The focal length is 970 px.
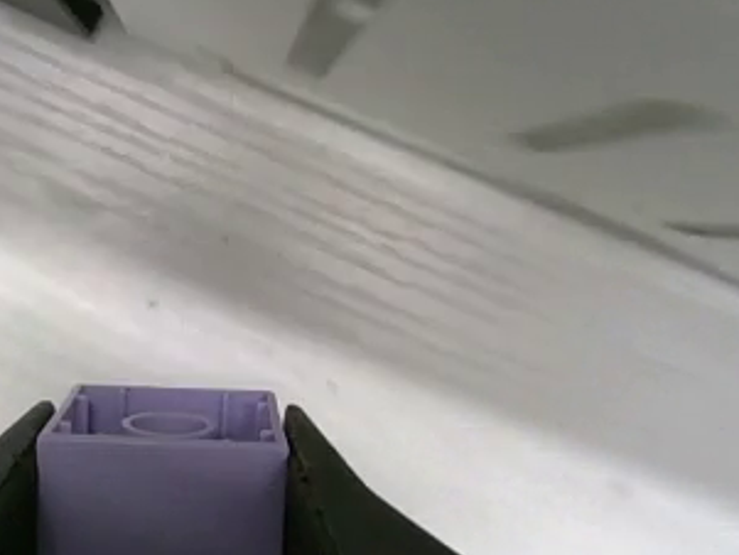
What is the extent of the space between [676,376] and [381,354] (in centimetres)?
5.8

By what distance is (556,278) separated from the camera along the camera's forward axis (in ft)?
0.634

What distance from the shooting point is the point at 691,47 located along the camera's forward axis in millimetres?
80

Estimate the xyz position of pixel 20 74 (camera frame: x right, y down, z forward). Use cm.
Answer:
(-6.5, -3.8, 17.5)

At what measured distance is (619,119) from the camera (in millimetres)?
107

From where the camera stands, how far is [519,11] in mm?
85

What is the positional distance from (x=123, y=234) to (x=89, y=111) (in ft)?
0.079

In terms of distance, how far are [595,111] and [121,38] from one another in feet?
0.334

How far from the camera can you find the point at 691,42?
78 mm

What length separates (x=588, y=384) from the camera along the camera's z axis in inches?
7.70

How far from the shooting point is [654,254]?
0.196m

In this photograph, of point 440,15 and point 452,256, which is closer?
point 440,15

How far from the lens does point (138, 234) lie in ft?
0.591

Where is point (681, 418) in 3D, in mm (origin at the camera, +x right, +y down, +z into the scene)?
(60, 28, 199)

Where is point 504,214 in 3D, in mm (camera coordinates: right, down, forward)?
(25, -12, 191)

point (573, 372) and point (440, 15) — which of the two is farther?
point (573, 372)

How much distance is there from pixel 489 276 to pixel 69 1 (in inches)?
3.63

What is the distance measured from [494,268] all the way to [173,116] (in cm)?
6.8

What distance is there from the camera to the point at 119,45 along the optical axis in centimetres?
17.7

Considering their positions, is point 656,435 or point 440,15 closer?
point 440,15

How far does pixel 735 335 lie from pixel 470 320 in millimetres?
52

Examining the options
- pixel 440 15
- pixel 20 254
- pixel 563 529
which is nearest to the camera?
pixel 440 15

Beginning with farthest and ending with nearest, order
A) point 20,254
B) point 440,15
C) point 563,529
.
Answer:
1. point 563,529
2. point 20,254
3. point 440,15
